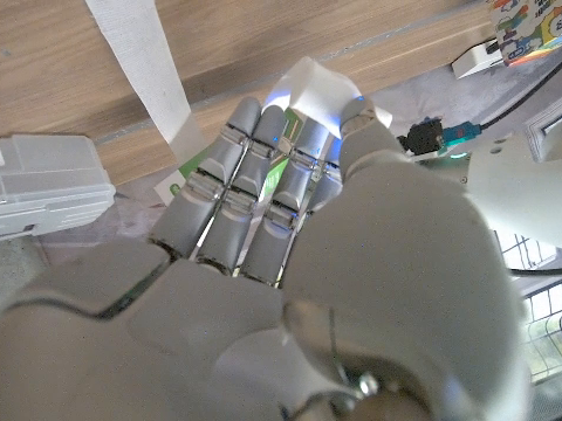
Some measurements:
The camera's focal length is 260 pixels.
The depth of the strip at (141, 53) is 10.9 inches.
From the lens, pixel (528, 287) is about 29.7 inches away.
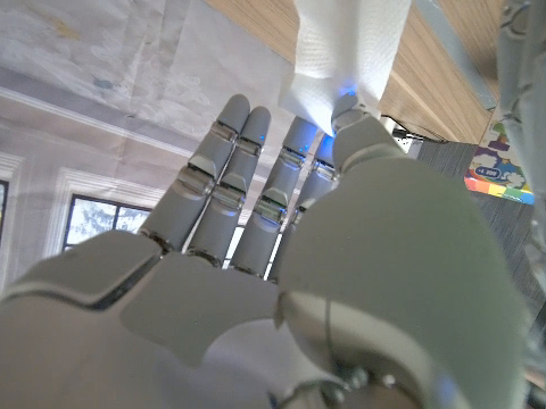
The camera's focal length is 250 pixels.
The depth of pixel (486, 148) is 11.3 inches.
From the lens, pixel (166, 15) is about 13.7 inches away.
